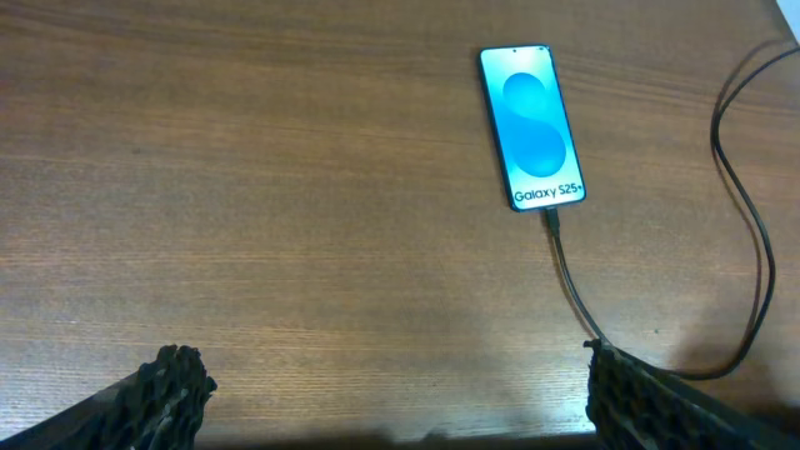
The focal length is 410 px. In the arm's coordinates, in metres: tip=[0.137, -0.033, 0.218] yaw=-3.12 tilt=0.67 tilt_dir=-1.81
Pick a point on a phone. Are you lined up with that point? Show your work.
Phone: at (534, 143)
Spot straight below the gripper: (340, 322)
Offset right in the image ~ 0.171 m
Offset up in the image ~ 0.161 m
Image right, in the arm's axes = (cos(yaw), sin(yaw)) = (cos(-3.12), sin(-3.12)) = (-1.000, -0.022)
Image up, in the arm's axes = (-sin(yaw), cos(yaw)) = (0.022, -1.000)
Move = offset right * image right + offset up * image up = 0.171 * (-1.000, -0.022) + 0.161 * (0.022, -1.000) = (-0.167, -0.165) m
Goal = tip + move = (0.137, -0.033) + (-0.167, -0.165) = (-0.030, -0.198) m
Distance to move = sqrt((-0.167)**2 + (-0.165)**2) = 0.235 m
Lined up (within 0.02 m)? 0.235 >= 0.02, so no
